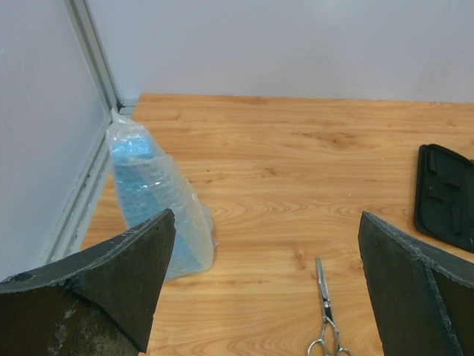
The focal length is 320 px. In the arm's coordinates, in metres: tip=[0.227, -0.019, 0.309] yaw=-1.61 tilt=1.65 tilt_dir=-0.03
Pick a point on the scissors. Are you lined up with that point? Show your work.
Scissors: at (326, 322)
Going straight down, the gripper lands: below the picture
Offset right in the picture ≈ 0.090 m
Offset up in the picture ≈ 0.061 m
Picture right, in the arm's axes = (cos(yaw), sin(yaw)) = (cos(-1.61), sin(-1.61)) = (-0.039, -0.999)
Picture up, in the arm's axes = (-sin(yaw), cos(yaw)) = (0.999, -0.039)
Move = offset right * picture right + offset up * picture up = 0.090 * (-0.039, -0.999) + 0.061 * (0.999, -0.039) = (0.057, -0.092) m
Goal = tip + move = (0.227, -0.019) + (0.057, -0.092) = (0.284, -0.111) m
Length of the move = sqrt(0.057^2 + (-0.092)^2) = 0.108 m
Lined up (within 0.02 m)? 0.108 >= 0.02, so no
